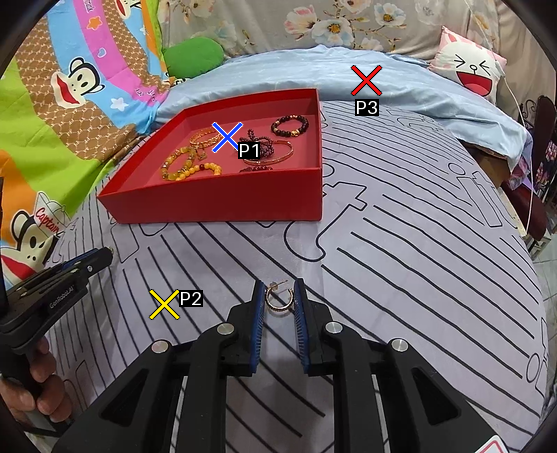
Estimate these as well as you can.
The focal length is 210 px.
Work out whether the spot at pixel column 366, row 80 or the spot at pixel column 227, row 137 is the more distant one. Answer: The spot at pixel column 366, row 80 is more distant.
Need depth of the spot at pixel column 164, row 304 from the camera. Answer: 146 mm or so.
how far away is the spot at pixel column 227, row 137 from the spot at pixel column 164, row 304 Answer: They're about 256 mm apart.
